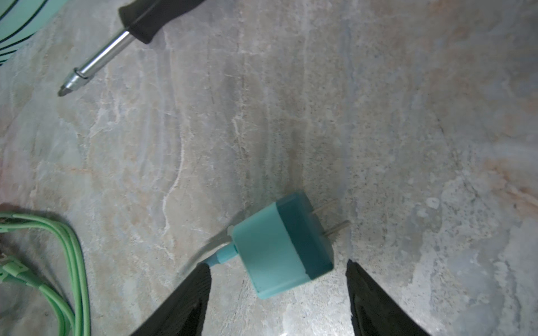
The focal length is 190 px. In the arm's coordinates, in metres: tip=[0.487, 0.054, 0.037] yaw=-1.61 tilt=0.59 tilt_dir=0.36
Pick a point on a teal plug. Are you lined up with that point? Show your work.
Teal plug: pixel (281, 244)
Spot straight below the gripper: (276, 270)
Error right in the picture: about 0.003 m
Error up in the picture: about 0.013 m
Picture right, in the arm's axes = (cos(yaw), sin(yaw)) = (cos(-1.61), sin(-1.61)) = (-0.039, -0.999)
Picture up, in the arm's axes = (-sin(yaw), cos(yaw)) = (0.999, -0.039)
Move = error right * picture right + error up * picture up = 0.003 * (-0.039, -0.999) + 0.013 * (0.999, -0.039) = (0.013, -0.004) m
Goal = tip + move = (0.487, 0.054) + (0.013, -0.004) = (0.500, 0.050) m
Length of the move = sqrt(0.013^2 + (-0.004)^2) = 0.014 m
Lined up (within 0.02 m)? 0.014 < 0.02, so yes
